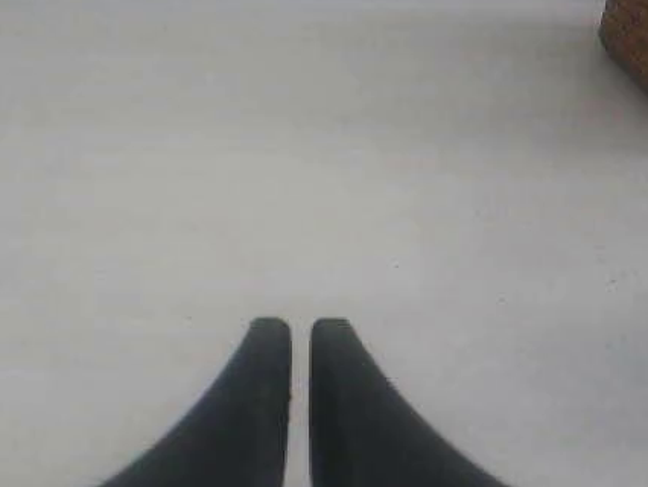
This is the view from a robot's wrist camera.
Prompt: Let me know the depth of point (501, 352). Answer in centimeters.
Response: 32.5 centimeters

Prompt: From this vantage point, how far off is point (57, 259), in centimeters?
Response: 35.8 centimeters

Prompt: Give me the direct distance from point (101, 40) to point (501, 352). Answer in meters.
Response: 0.362 meters

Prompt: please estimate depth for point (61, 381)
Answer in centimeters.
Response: 30.6 centimeters

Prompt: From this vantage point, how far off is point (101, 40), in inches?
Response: 20.7 inches

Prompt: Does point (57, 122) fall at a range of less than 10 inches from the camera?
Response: No

